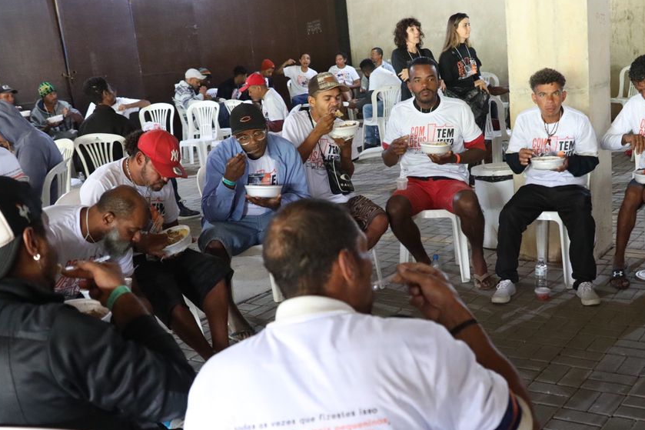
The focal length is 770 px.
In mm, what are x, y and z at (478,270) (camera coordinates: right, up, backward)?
(996, -351, -4857)

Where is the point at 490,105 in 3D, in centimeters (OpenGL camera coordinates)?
(162, 105, -741)

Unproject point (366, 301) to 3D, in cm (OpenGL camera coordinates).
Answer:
(9, -18, -161)

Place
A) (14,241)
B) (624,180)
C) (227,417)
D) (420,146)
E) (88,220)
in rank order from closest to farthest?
(227,417), (14,241), (88,220), (420,146), (624,180)

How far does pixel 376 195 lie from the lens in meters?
7.86

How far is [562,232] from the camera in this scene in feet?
15.1

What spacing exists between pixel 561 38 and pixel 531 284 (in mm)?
1622

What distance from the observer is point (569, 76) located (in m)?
5.01

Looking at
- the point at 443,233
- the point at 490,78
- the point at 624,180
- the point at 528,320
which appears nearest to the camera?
the point at 528,320

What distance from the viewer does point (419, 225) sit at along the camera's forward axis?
6.73 m

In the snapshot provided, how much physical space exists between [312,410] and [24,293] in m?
0.87

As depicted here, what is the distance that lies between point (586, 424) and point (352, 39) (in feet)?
48.3

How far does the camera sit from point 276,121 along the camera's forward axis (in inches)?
343

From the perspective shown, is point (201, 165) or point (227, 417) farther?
point (201, 165)

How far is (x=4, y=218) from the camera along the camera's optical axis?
6.32 feet

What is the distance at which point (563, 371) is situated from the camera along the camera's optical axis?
11.5 feet

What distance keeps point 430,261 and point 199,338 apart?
1865 millimetres

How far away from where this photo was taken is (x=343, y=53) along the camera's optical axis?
56.1 ft

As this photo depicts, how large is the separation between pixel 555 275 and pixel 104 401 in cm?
374

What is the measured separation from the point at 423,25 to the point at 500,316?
11.6m

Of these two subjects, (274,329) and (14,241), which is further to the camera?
(14,241)

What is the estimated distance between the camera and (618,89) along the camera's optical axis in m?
11.8
